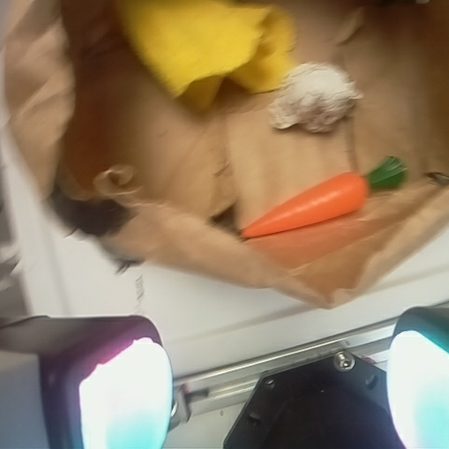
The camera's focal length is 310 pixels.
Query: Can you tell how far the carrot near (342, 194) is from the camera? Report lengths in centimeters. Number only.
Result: 23.4
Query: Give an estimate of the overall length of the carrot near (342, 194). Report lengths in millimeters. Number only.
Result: 96
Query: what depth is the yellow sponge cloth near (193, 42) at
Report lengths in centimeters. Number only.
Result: 19.8
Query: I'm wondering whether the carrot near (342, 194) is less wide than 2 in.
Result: yes
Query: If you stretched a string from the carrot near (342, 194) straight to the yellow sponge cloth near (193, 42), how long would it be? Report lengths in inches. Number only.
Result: 5.8
